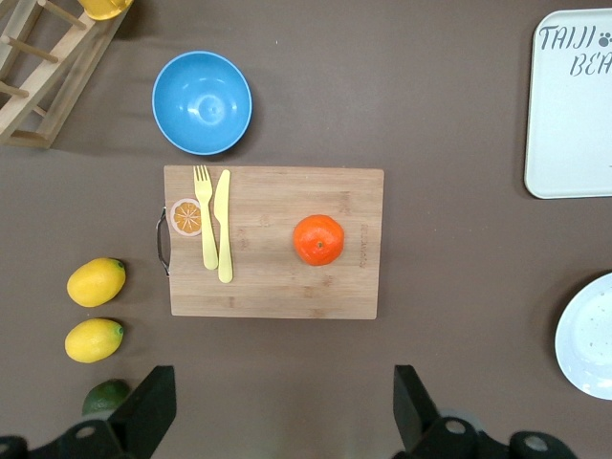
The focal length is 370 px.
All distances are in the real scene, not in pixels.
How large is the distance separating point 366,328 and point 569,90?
0.47 metres

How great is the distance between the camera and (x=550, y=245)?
0.59 meters

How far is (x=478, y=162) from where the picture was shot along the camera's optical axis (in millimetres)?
564

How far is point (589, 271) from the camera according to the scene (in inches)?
23.35

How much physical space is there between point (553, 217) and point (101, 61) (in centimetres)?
72.4

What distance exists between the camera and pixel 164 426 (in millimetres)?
138

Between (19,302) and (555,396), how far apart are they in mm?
912

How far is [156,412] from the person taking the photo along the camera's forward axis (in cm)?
13.2

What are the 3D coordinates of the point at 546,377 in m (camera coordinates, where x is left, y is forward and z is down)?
(-0.404, 0.625, 0.245)

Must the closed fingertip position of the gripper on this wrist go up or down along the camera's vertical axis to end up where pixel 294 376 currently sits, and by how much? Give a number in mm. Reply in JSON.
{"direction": "down", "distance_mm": 179}

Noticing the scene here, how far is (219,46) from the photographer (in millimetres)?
534

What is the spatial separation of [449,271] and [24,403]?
750 millimetres

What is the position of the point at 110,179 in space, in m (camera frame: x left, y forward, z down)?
(0.306, 0.567, -0.083)

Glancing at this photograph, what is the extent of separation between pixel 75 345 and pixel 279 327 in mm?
307

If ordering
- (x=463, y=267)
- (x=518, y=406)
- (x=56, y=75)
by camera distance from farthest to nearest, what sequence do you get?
(x=518, y=406)
(x=463, y=267)
(x=56, y=75)

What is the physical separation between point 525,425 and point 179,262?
2.135 ft

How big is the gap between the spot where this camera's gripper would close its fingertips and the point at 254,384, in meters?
0.51

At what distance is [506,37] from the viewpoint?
53.3cm

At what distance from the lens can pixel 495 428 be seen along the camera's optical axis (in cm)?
64.1

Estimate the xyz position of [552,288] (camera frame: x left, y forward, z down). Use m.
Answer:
(-0.396, 0.598, 0.089)

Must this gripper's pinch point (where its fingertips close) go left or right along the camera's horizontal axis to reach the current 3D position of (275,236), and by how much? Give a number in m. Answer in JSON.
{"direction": "left", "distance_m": 0.041}

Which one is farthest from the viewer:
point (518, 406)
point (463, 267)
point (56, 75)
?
point (518, 406)

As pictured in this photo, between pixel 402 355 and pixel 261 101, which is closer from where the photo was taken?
pixel 261 101

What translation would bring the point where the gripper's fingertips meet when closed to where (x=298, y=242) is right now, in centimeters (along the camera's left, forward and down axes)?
(0.4, 35.7, -5.0)

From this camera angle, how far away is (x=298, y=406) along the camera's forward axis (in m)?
0.63

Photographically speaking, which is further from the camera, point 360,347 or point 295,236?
point 360,347

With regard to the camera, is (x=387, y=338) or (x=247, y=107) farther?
(x=387, y=338)
